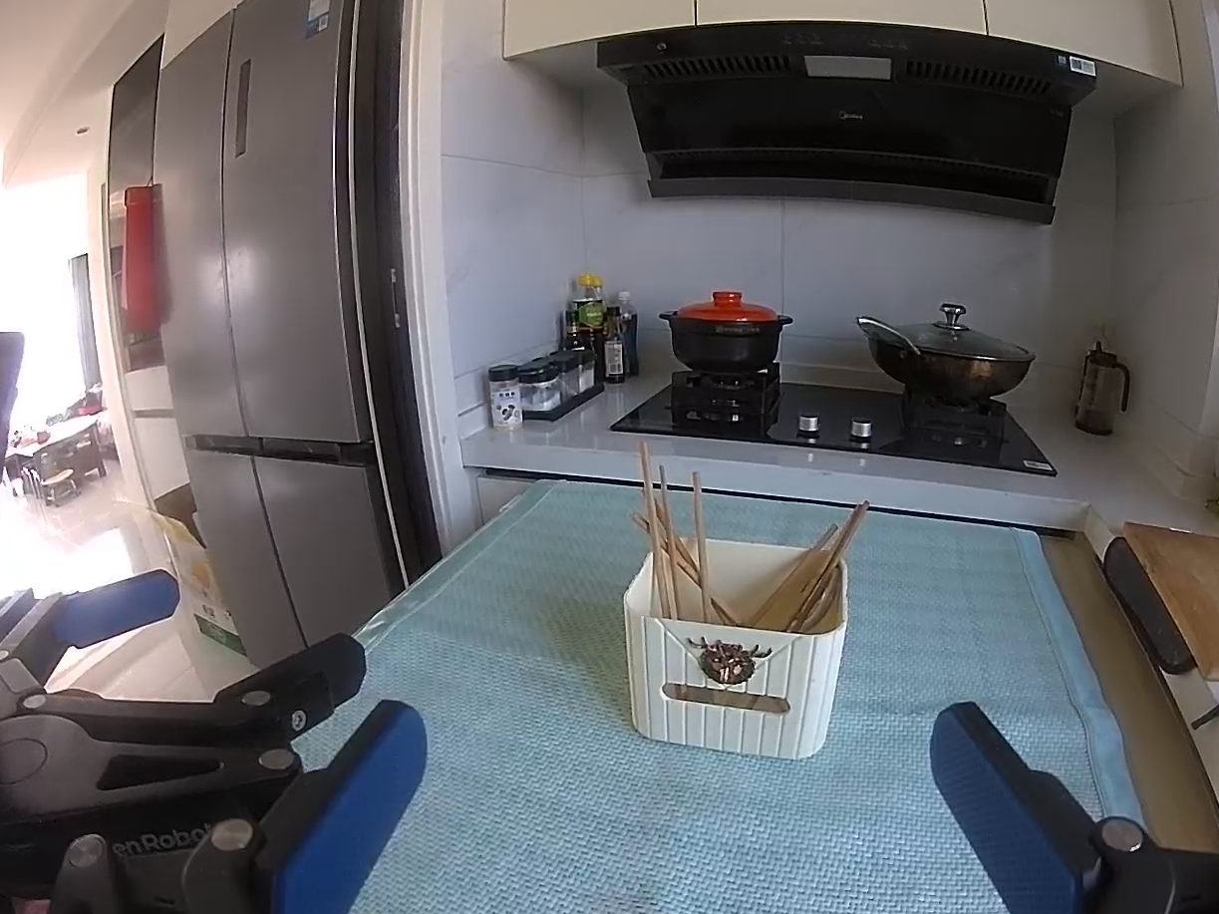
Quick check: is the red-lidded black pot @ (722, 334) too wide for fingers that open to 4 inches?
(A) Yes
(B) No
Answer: A
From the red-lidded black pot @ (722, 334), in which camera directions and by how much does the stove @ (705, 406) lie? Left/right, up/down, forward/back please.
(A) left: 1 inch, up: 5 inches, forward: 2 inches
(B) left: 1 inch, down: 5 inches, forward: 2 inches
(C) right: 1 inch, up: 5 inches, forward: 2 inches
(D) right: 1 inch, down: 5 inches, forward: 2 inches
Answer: B
